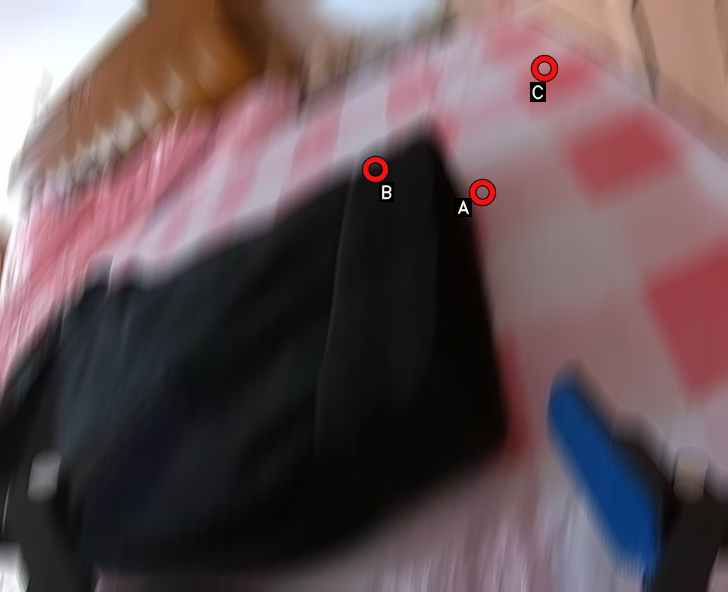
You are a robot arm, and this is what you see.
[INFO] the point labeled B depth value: 0.248 metres.
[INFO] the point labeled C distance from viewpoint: 0.303 metres.
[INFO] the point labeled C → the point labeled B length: 0.181 metres.
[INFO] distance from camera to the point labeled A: 0.251 metres.
